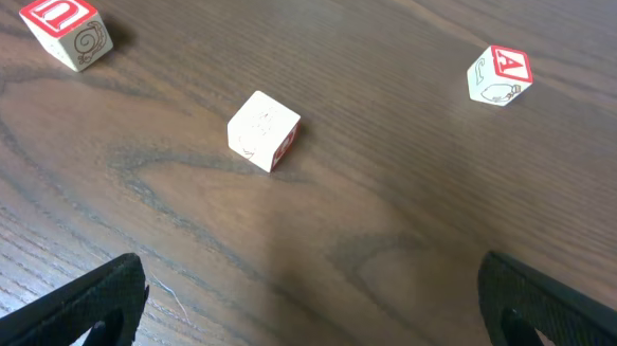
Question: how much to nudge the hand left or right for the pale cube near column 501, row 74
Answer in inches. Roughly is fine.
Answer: Right: 5 inches.

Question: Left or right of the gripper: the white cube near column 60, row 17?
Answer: Left.

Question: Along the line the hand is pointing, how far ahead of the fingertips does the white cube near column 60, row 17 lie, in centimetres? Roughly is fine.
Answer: Around 14 centimetres.

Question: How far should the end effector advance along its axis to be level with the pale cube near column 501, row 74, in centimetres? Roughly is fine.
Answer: Around 17 centimetres.

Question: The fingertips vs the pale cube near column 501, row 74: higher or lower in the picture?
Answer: Lower.

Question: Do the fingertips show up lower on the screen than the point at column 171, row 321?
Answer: No.

